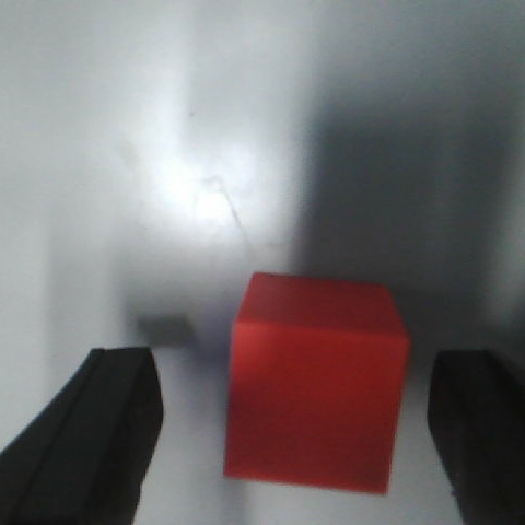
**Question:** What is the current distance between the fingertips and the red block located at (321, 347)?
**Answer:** The red block located at (321, 347) is 0.7 inches away.

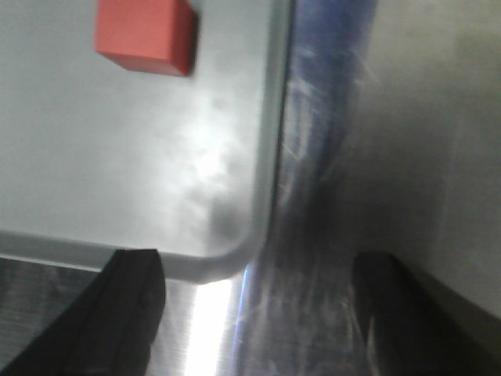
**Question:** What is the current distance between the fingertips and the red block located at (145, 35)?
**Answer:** The red block located at (145, 35) is 4.7 inches away.

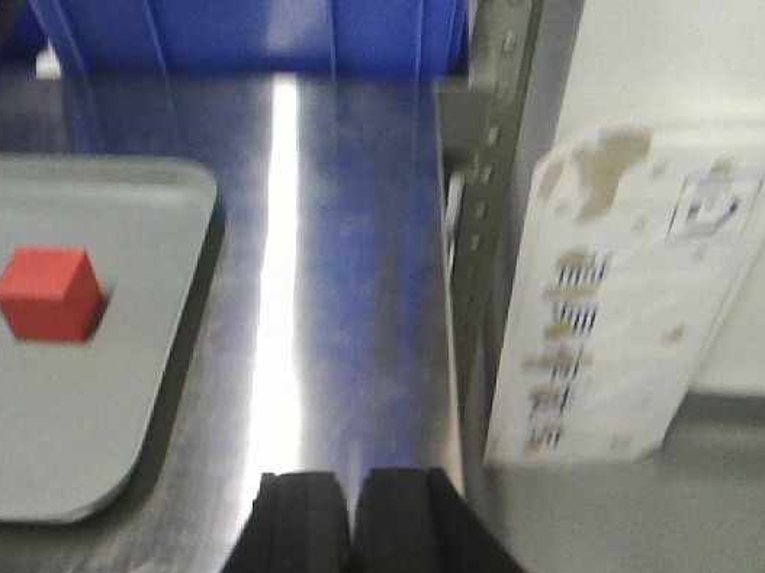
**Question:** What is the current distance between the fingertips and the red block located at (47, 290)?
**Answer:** The red block located at (47, 290) is 10.4 inches away.

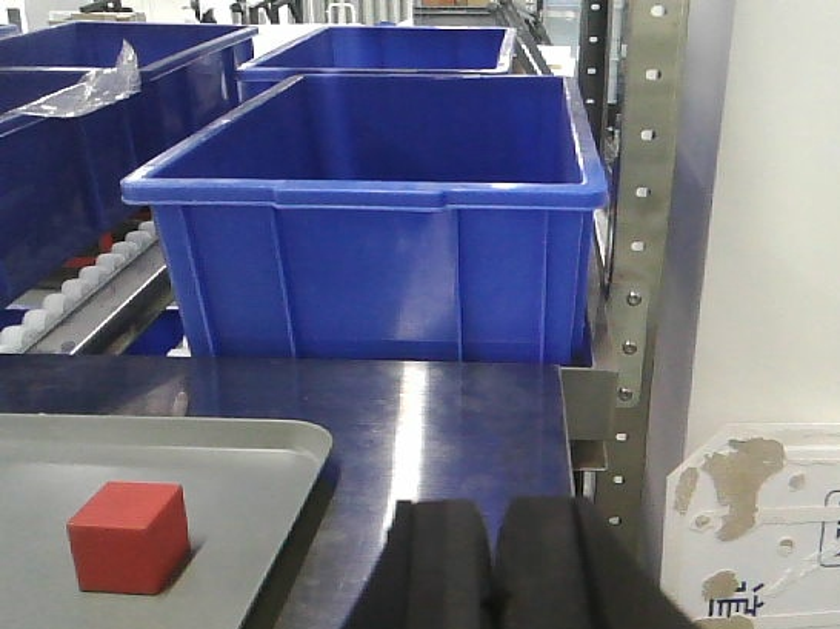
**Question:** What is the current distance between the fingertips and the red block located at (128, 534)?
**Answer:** The red block located at (128, 534) is 10.1 inches away.

